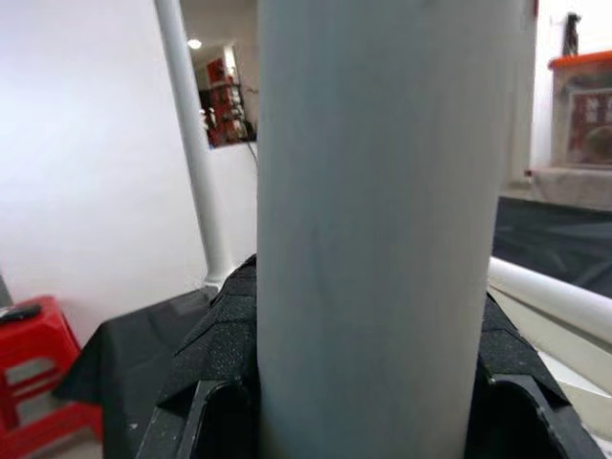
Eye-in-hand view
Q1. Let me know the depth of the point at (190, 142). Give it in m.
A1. Close to 0.569 m.

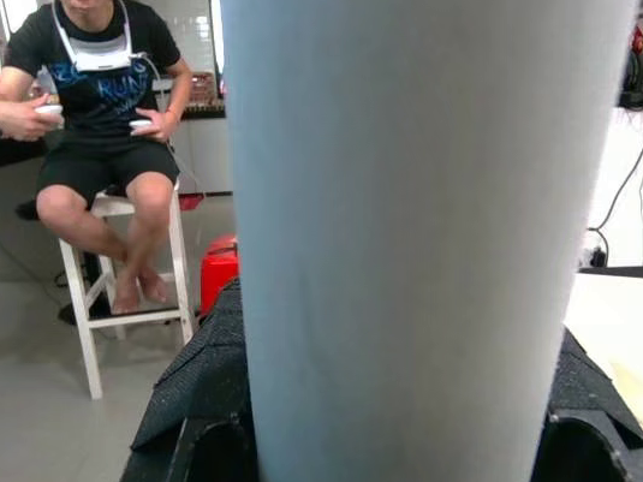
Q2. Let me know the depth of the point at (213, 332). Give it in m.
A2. Close to 0.073 m.

